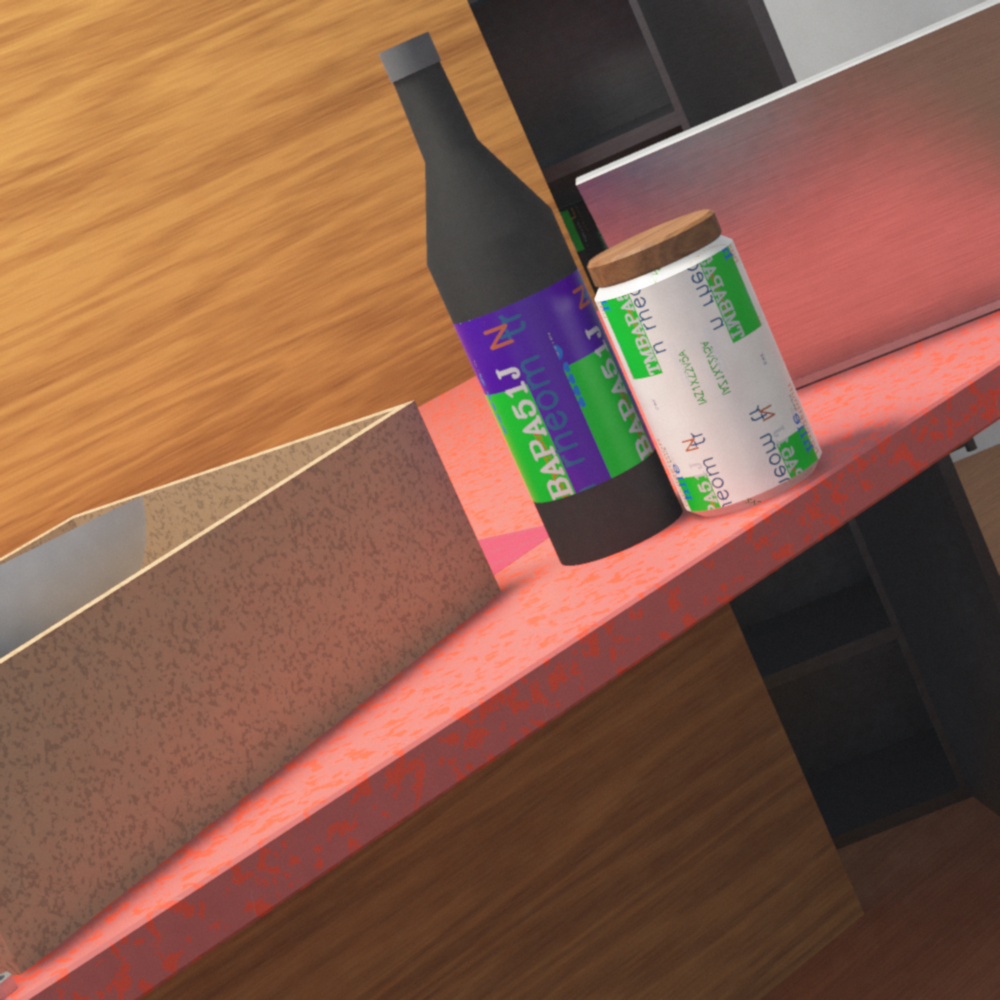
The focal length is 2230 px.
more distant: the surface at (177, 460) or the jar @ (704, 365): the surface at (177, 460)
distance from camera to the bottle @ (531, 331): 4.0 ft
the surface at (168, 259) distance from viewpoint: 6.8 ft
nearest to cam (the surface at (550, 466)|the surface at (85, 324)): the surface at (550, 466)
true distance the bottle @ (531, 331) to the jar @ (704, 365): 0.3 ft
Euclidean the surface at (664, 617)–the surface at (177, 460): 3.3 ft
